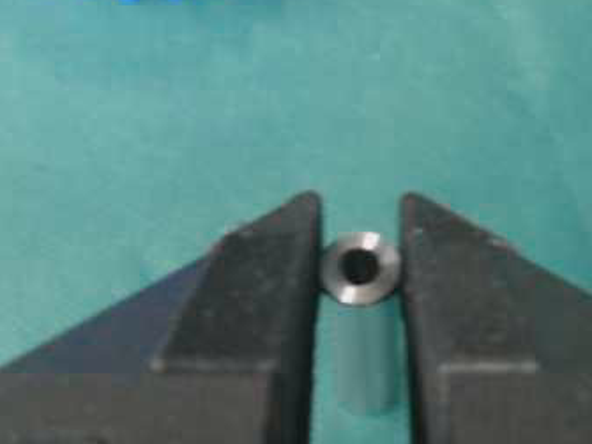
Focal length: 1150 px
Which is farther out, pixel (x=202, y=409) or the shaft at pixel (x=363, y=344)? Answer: The shaft at pixel (x=363, y=344)
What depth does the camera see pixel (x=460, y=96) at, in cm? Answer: 23.0 centimetres
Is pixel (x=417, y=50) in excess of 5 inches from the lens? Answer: Yes
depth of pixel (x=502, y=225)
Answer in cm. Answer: 21.6 centimetres
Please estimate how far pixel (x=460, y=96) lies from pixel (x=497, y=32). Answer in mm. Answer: 18 millimetres
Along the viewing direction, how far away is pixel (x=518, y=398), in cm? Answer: 9.2 centimetres
